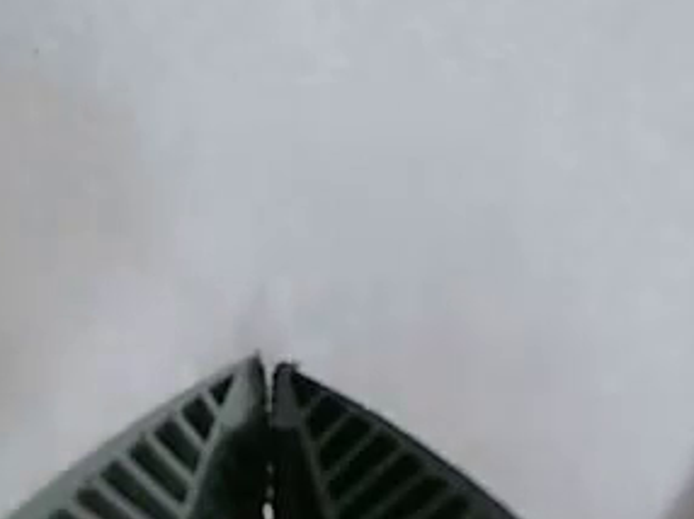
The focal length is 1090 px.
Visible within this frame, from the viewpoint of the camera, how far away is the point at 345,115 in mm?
177

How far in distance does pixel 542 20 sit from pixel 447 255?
46 millimetres

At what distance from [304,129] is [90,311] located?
4.4cm

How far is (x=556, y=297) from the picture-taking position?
7.33 inches

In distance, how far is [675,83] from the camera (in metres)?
0.20

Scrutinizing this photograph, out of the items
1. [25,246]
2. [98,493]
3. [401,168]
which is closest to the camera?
[98,493]

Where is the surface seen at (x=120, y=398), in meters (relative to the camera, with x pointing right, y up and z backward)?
(-0.033, -0.020, -0.162)

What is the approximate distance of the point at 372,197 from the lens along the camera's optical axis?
17.7 cm

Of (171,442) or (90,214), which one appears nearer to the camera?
(171,442)

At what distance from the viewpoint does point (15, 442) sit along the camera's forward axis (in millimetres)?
156

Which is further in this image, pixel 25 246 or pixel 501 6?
pixel 501 6

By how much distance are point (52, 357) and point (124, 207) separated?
2.4 centimetres

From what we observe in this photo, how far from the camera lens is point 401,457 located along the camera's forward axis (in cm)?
10.8

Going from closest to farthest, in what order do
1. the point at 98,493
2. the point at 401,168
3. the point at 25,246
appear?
the point at 98,493
the point at 25,246
the point at 401,168

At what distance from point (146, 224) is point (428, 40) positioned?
57mm

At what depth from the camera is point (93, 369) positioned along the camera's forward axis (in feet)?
0.53

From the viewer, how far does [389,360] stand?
17.6 centimetres

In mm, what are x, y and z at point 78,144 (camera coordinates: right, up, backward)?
(-40, 17, -163)

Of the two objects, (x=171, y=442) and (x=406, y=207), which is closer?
(x=171, y=442)

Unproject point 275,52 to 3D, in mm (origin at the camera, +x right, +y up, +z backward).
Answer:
(-12, 33, -174)

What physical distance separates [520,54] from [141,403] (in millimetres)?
87

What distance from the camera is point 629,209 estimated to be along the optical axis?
19.2 cm

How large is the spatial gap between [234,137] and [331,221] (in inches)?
0.81
